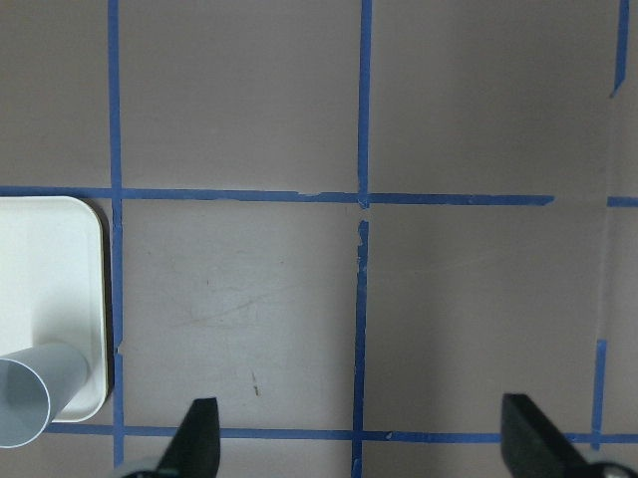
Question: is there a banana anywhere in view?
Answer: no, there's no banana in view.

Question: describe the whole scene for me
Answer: a greyish flat surface is marked out with strips of blue tape that form a grid, with a few gaps in the lines. on the left there's a white tray partly out of frame, with a grey cup lying on its side at its lower end. two dark gripper fingers show at the bottom edge.

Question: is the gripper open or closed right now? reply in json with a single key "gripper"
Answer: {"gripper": "open"}

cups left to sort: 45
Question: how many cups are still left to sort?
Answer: there are 45 cups left to sort.

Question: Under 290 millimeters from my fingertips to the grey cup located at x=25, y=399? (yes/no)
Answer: No

